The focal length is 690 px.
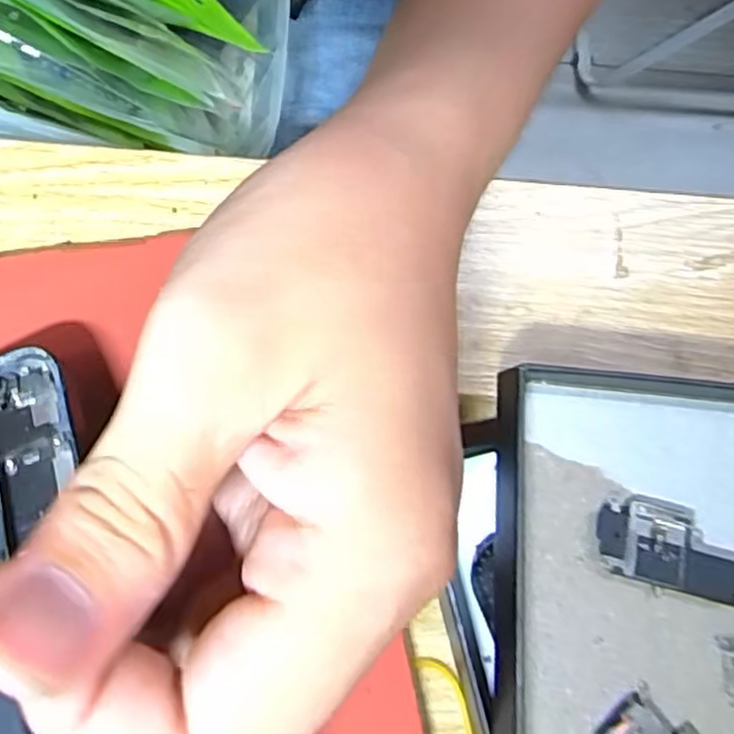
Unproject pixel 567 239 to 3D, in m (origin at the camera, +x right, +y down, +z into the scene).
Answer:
(0.056, -0.040, 0.215)

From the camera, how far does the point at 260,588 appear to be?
11.2 centimetres

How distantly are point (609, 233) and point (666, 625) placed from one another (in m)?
0.105

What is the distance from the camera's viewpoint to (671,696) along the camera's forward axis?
0.624 ft

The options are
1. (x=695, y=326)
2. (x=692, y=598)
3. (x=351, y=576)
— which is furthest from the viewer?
(x=695, y=326)

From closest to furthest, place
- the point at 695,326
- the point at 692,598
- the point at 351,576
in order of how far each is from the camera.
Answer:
1. the point at 351,576
2. the point at 692,598
3. the point at 695,326

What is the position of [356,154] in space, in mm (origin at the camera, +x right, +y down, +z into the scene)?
(-3, -42, 130)

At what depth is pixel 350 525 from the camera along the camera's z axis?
0.107 m

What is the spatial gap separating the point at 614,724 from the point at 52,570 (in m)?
0.138

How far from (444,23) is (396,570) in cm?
12.5

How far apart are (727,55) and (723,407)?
48.83 inches

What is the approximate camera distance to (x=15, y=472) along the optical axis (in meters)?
0.152

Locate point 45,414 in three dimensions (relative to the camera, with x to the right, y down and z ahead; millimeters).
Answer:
(-77, 11, 155)

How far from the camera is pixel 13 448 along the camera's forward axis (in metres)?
0.152

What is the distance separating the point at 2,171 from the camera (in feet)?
0.583

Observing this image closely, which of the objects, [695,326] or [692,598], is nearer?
[692,598]

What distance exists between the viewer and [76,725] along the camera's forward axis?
0.107 metres

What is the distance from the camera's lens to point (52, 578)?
10.1cm

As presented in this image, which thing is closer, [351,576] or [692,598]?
[351,576]

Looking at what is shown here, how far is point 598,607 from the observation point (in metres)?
0.189

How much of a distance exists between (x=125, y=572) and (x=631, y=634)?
132mm

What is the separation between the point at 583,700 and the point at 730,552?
51 millimetres
